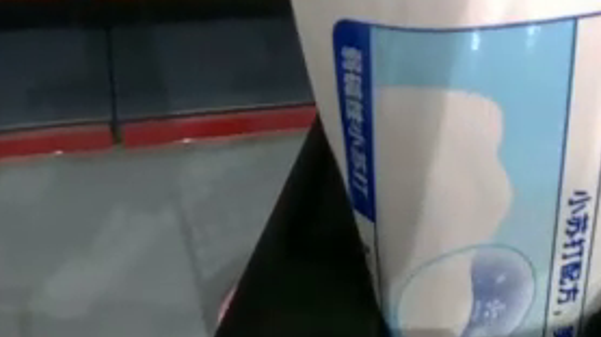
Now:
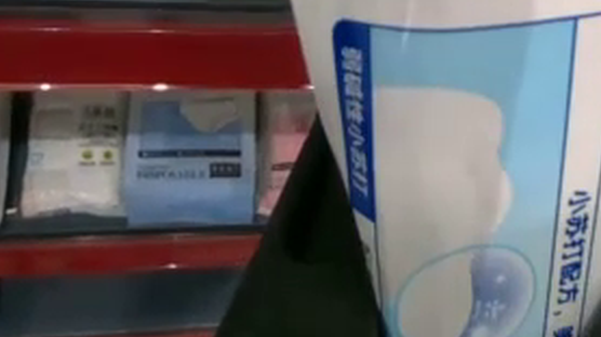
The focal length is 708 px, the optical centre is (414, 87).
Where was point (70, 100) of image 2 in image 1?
out of view
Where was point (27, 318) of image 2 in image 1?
out of view
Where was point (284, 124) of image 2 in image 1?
out of view
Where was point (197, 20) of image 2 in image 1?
out of view
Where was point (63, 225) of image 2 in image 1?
out of view
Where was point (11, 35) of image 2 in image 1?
out of view
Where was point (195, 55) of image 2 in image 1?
out of view
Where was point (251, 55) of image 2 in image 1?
out of view
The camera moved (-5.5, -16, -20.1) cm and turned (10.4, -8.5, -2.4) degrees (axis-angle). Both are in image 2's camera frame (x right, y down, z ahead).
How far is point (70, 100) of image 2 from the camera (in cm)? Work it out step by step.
In image 1: out of view, so can't triangulate
Depth ≈ 69.8 cm
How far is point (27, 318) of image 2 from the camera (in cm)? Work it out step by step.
In image 1: out of view, so can't triangulate
Depth ≈ 99.3 cm
